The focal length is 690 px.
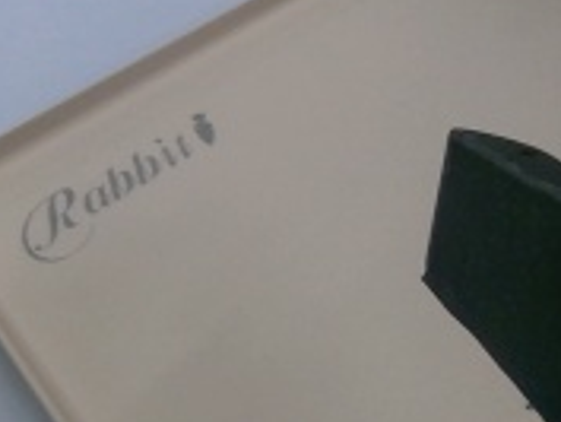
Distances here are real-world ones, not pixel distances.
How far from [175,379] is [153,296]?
0.034 meters

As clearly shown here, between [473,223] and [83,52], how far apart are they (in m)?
0.286

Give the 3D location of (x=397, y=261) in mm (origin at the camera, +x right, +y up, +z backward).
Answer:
(42, -19, -271)

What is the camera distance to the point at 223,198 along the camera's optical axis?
0.284 metres

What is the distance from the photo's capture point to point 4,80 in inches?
12.94

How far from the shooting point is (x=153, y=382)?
0.759ft

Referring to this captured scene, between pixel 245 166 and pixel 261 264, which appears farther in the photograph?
pixel 245 166

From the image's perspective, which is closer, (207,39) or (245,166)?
(245,166)

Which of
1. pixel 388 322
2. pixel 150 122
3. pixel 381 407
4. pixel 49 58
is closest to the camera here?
pixel 381 407

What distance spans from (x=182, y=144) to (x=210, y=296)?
0.079 m

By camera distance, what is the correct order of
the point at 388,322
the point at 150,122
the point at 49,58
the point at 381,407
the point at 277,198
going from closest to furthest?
1. the point at 381,407
2. the point at 388,322
3. the point at 277,198
4. the point at 150,122
5. the point at 49,58

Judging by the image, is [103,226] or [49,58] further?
[49,58]

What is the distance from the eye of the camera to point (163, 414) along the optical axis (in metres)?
0.225

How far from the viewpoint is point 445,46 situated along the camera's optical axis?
13.84 inches

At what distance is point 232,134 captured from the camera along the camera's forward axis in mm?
307

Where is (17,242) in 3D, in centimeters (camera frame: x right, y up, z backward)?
(-10.5, -1.3, -26.4)

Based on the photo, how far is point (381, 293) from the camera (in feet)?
0.857

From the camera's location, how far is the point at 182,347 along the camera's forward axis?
24.0 cm

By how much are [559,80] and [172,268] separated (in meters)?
0.200

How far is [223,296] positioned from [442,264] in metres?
0.151

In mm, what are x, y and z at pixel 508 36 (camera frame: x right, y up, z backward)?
(109, 86, -359)

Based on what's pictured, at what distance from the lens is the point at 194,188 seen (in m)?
0.287

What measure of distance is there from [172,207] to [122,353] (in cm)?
6.8
